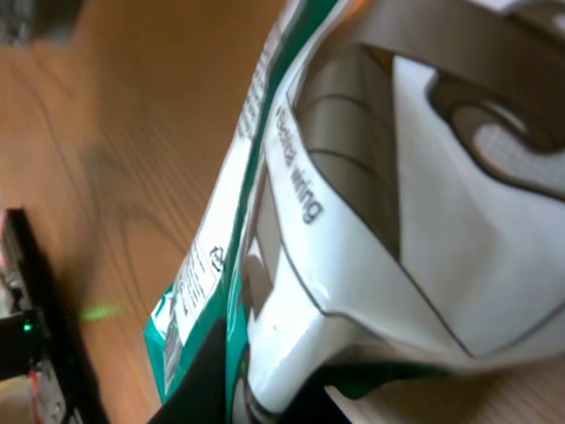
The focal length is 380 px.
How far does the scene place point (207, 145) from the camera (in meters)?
0.242

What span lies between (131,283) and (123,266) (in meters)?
0.019

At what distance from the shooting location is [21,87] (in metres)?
0.501

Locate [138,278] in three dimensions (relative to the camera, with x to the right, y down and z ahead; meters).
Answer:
(-0.116, 0.053, 0.298)

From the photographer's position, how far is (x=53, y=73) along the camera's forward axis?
42.1 cm

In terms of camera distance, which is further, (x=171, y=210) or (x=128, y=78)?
(x=128, y=78)

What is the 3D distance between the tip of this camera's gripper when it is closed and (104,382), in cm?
31.3

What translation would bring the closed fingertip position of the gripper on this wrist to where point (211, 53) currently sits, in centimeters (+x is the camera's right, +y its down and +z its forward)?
(-3.7, -13.6, 14.7)

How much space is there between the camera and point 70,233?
38.9 centimetres

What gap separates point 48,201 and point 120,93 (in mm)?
199

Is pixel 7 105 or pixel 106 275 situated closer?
pixel 106 275

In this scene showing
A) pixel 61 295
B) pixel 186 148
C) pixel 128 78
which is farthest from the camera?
pixel 61 295

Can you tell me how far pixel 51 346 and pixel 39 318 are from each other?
3.6cm

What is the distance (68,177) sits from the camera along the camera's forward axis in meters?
0.389

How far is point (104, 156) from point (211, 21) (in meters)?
0.167

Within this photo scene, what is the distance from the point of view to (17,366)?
1.159 ft

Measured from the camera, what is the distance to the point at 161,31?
27.7cm

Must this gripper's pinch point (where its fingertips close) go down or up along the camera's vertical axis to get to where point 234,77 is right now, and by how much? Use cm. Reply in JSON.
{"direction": "up", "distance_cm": 11.6}

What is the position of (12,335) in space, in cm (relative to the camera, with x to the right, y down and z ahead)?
(-27.0, 12.3, 35.6)

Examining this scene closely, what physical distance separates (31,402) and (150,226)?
246mm

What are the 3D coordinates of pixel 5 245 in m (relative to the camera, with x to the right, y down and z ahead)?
(-0.373, 0.045, 0.478)

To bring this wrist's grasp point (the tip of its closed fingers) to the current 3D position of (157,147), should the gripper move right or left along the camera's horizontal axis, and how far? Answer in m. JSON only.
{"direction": "left", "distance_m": 0.086}

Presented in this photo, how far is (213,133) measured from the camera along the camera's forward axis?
0.239 metres

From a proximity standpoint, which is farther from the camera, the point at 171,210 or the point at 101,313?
the point at 101,313

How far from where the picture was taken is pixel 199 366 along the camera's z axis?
0.235ft

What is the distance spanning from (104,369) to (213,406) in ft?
1.097

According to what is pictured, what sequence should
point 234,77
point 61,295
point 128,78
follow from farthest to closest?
point 61,295 > point 128,78 > point 234,77
